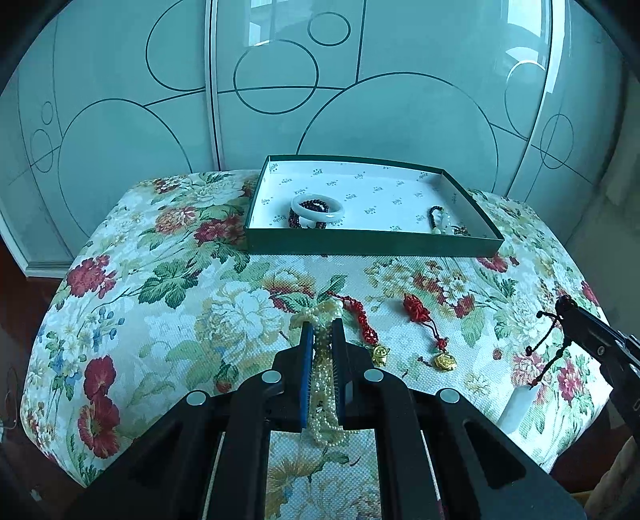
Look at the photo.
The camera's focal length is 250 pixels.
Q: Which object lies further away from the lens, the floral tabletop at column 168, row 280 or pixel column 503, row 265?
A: Pixel column 503, row 265.
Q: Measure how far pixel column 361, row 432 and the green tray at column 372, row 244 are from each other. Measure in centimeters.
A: Around 18.4 centimeters.
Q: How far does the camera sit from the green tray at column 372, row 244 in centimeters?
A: Around 25.9 centimeters.
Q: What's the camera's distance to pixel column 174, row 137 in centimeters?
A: Around 37.8 centimeters.
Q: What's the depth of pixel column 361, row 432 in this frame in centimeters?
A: Around 14.6 centimeters.
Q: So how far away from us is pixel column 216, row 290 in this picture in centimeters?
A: Around 22.4 centimeters.
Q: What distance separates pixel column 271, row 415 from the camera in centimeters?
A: Around 6.6 centimeters.
